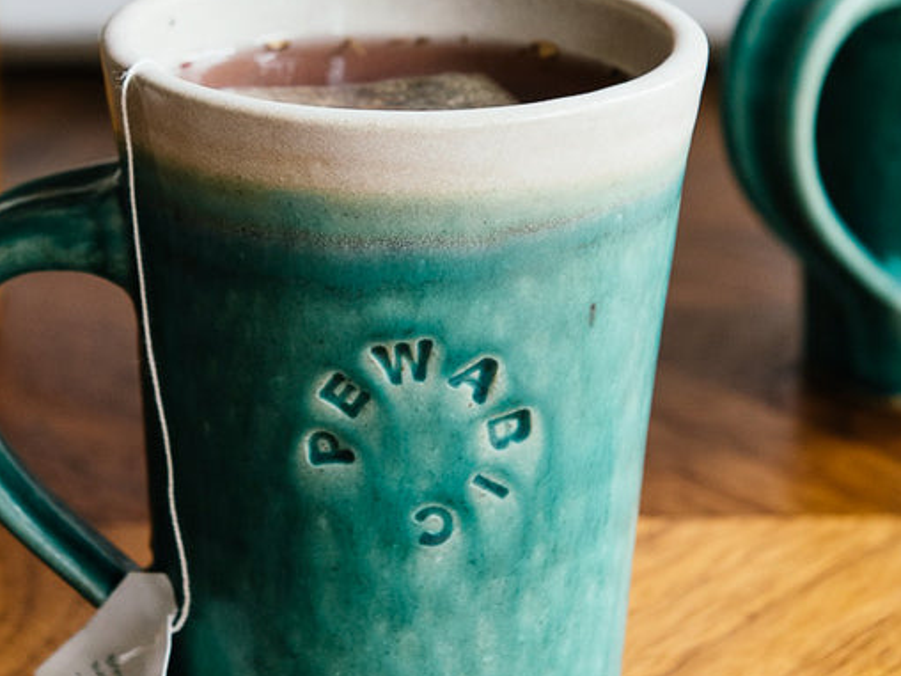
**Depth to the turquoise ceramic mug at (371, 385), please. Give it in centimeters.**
Somewhere near 49.0 cm.

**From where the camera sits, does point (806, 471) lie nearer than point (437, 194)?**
no

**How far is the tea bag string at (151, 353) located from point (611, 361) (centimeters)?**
They're about 6.4 cm apart.

